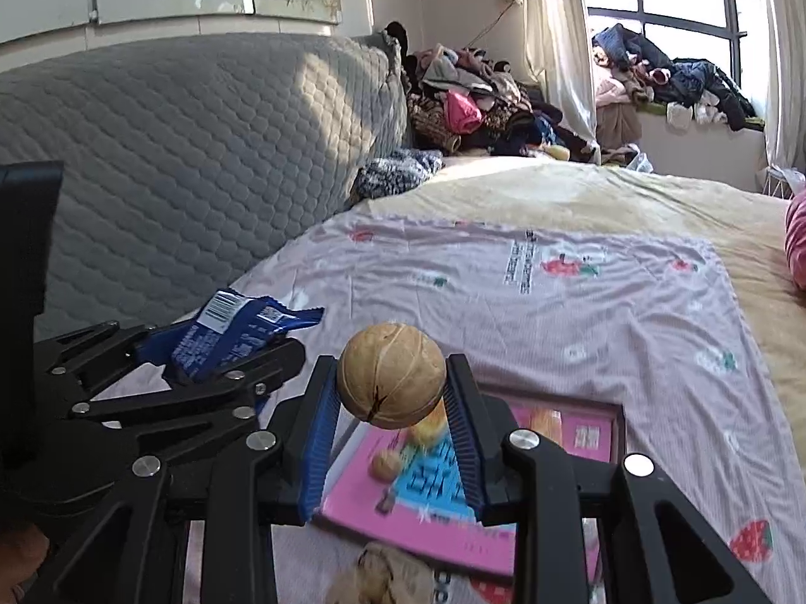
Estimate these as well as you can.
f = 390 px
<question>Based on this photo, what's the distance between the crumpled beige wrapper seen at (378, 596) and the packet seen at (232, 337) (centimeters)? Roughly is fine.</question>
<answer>Roughly 26 centimeters.</answer>
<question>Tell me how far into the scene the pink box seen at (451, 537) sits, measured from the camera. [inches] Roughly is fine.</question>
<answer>Roughly 12 inches.</answer>
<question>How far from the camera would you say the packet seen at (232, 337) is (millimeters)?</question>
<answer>Roughly 169 millimeters.</answer>
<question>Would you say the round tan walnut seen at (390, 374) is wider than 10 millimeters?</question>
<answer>Yes.</answer>
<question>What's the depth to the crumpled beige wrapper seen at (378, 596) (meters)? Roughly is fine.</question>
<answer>Roughly 0.23 meters.</answer>
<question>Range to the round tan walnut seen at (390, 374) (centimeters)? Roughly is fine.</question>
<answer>Roughly 10 centimeters.</answer>
